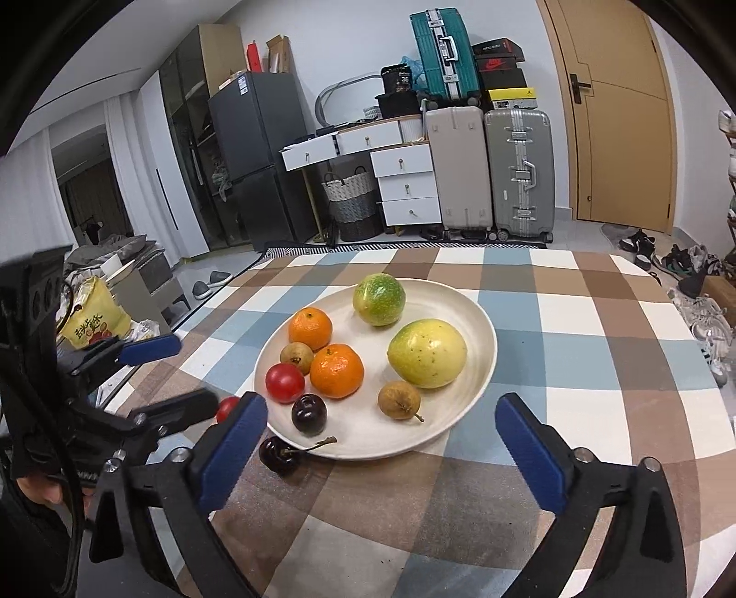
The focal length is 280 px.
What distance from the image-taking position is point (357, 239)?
7.002 feet

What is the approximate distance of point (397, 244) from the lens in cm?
195.5

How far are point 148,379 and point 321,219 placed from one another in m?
2.204

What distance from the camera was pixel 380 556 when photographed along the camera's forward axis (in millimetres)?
130

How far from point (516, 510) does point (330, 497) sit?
12.8 cm

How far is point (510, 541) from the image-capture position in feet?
0.389

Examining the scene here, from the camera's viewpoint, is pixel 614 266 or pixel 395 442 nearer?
pixel 395 442

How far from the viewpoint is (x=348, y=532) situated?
0.479 ft

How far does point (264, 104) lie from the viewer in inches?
64.18

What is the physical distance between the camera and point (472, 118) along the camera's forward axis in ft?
4.130

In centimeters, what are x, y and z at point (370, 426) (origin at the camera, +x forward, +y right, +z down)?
(21.4, -0.9, 8.6)

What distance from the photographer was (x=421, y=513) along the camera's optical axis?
15.1 cm

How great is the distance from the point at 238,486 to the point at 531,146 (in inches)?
70.41

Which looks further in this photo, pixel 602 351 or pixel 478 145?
pixel 478 145

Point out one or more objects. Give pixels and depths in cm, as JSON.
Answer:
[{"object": "stray dark cherry", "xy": [278, 456], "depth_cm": 18.0}, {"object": "cream plate", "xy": [479, 322], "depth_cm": 25.5}]

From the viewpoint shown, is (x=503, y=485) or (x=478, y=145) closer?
(x=503, y=485)

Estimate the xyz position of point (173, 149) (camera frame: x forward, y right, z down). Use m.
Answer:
(2.191, -2.461, -1.999)

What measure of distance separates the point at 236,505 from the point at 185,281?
3164mm
